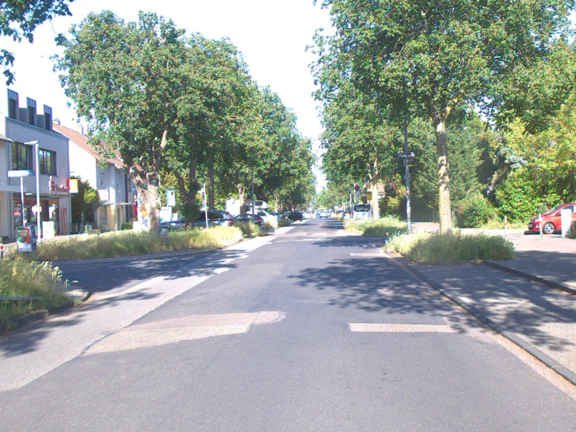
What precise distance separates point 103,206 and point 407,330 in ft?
215

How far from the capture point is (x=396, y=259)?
22411 mm

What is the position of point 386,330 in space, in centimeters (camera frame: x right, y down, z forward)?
(130, 143, 933)

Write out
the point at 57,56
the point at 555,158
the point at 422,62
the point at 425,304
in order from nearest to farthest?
1. the point at 425,304
2. the point at 422,62
3. the point at 57,56
4. the point at 555,158

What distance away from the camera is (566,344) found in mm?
7912

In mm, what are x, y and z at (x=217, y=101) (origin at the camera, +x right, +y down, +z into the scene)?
(-3316, -5151, 34029)

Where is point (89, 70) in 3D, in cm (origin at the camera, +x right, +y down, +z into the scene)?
(-802, -562, 2977)

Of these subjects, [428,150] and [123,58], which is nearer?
[123,58]

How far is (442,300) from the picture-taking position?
1255cm

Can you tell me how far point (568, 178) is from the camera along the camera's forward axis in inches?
1625

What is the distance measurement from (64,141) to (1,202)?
14059 mm

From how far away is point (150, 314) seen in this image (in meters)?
11.6

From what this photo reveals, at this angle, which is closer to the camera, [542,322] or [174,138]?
[542,322]

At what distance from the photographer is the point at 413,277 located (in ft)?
53.5

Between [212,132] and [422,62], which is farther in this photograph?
[212,132]

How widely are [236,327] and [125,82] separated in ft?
71.0

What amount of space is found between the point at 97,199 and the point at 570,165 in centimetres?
4536

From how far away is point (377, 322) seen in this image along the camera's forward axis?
10104 mm

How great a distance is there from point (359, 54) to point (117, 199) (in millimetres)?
55544

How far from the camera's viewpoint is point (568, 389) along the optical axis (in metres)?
6.21

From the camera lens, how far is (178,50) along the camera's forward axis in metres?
36.0

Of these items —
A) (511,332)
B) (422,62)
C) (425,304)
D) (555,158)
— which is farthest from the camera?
(555,158)

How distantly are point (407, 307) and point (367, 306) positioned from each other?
2.13 feet
